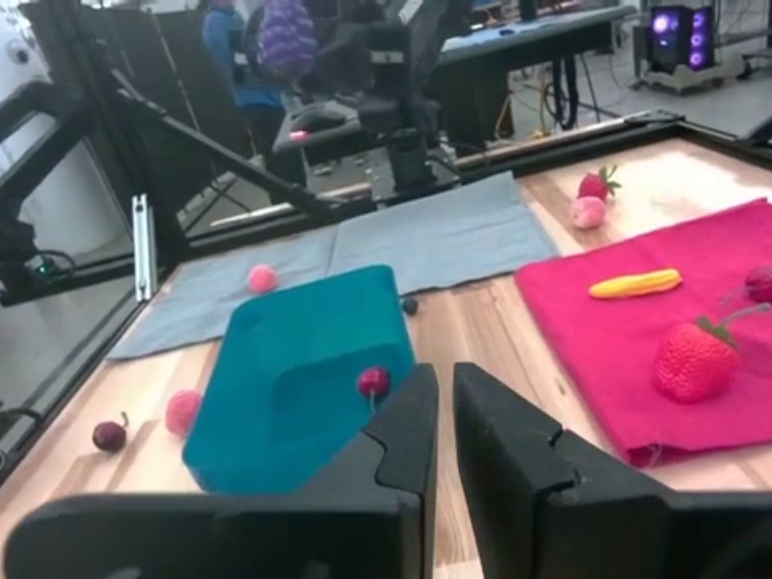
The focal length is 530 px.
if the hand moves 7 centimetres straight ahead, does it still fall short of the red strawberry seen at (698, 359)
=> Yes.
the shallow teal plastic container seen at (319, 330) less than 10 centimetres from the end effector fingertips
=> No.
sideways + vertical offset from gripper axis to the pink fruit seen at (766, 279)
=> 23.6 centimetres right and 5.6 centimetres down.
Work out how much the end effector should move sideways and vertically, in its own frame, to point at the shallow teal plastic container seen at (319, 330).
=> 7.1 centimetres left and 11.9 centimetres down.
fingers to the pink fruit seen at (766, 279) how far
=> 33.5 centimetres.
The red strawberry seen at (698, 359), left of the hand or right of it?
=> Right.
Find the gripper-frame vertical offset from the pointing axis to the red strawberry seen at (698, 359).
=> 7.8 centimetres down.
